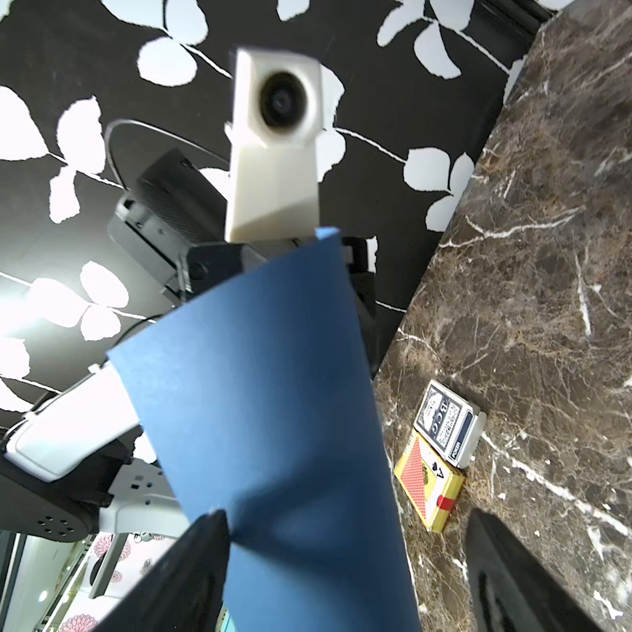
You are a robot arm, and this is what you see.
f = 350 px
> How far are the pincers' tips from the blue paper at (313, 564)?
Around 1.3 centimetres.
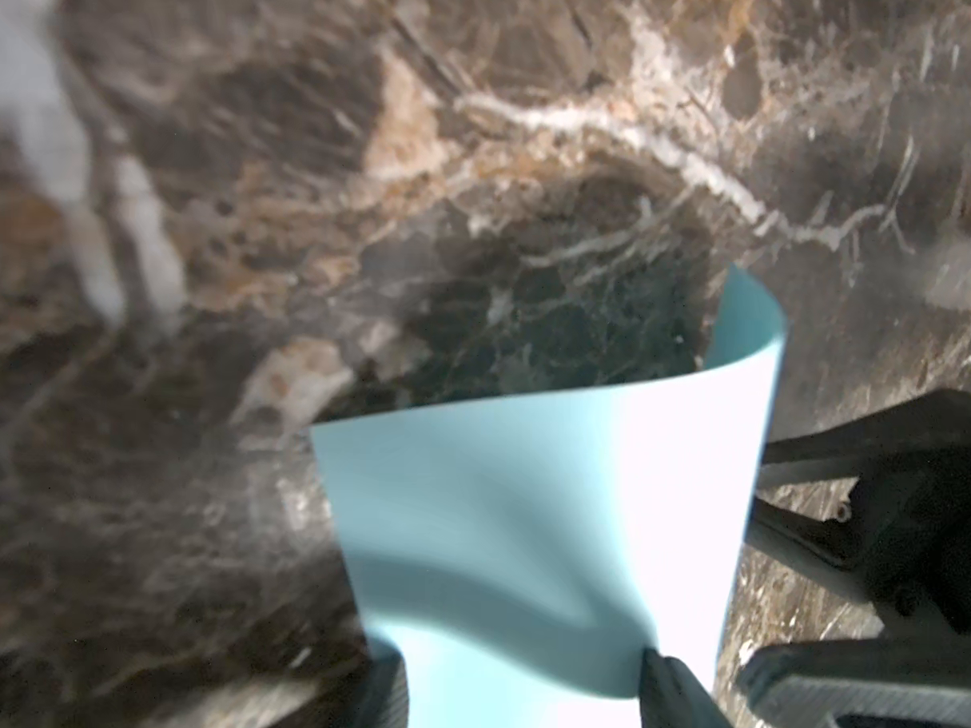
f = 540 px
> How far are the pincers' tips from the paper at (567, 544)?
Around 2.4 centimetres.
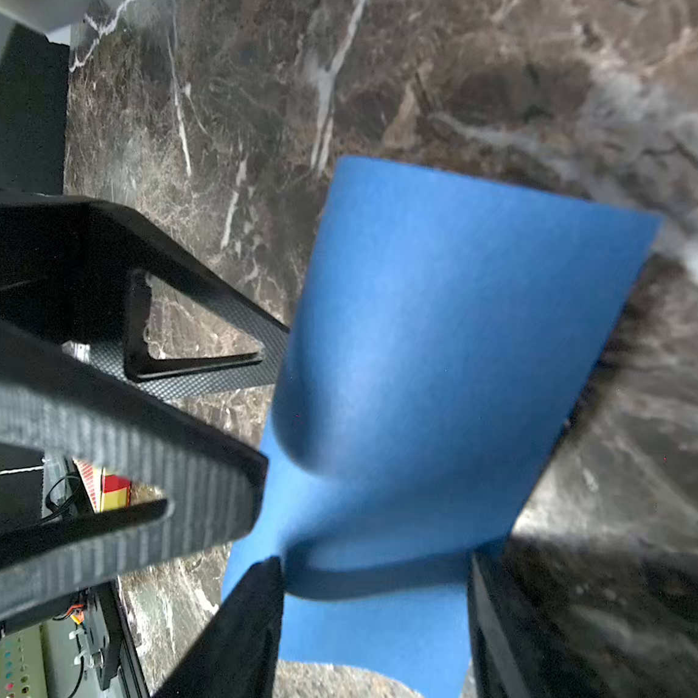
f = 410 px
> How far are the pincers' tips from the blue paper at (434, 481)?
Around 2.8 centimetres.
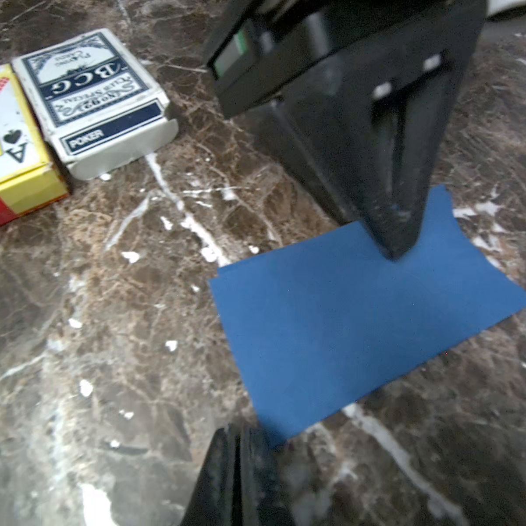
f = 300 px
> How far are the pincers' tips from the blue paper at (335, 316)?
Around 5.8 centimetres.
